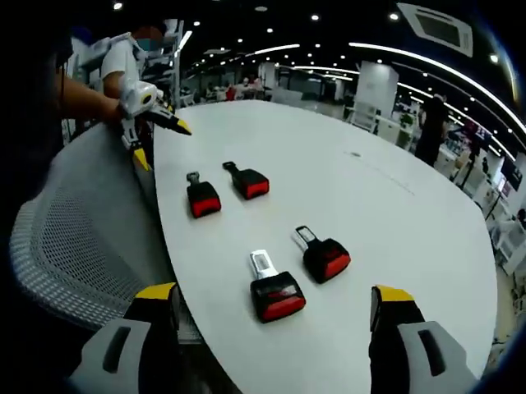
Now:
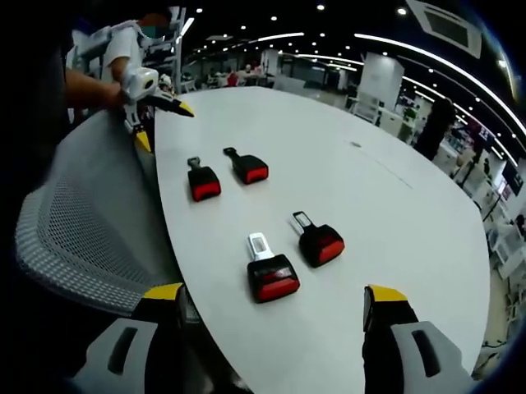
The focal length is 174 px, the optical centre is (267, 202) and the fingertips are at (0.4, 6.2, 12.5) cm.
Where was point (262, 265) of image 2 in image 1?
[266, 284]
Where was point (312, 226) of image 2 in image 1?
[316, 240]
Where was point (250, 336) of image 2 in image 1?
[256, 357]
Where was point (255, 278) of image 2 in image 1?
[259, 297]
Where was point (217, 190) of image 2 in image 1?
[217, 206]
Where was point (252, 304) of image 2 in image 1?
[257, 324]
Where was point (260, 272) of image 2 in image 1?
[263, 290]
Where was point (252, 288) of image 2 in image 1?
[256, 308]
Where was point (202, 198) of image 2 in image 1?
[202, 214]
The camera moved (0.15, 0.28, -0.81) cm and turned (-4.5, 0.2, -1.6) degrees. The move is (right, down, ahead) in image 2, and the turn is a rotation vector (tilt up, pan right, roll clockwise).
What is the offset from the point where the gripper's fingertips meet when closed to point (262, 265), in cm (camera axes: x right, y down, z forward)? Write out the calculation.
Same point in image 1: (266, 284)
Lens distortion: small
With the camera's turn undone = (266, 284) rotated by (4.5, -0.2, 1.6) degrees = (263, 268)
Parallax in y = 268 − 265 = 3 px, too small to triangulate
Depth by eye ≈ 19.0 cm
Right of the camera ≈ -0.5 cm
Down from the camera ≈ 7.2 cm
Offset = (right, down, depth) − fingertips = (-0.5, 7.2, 19.0) − (0.4, 6.2, 12.5) = (-0.9, 1.0, 6.5) cm
Between the fingers? no
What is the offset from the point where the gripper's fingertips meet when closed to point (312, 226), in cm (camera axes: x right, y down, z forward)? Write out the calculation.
Same point in image 1: (316, 240)
Lens distortion: small
With the camera's turn undone = (316, 240) rotated by (4.5, -0.2, 1.6) degrees = (314, 227)
Parallax in x = 314 − 312 = 2 px, too small to triangulate
Depth by eye ≈ 24.9 cm
Right of the camera ≈ 6.6 cm
Down from the camera ≈ 3.4 cm
Offset = (right, down, depth) − fingertips = (6.6, 3.4, 24.9) − (0.4, 6.2, 12.5) = (6.2, -2.8, 12.4) cm
Between the fingers? no
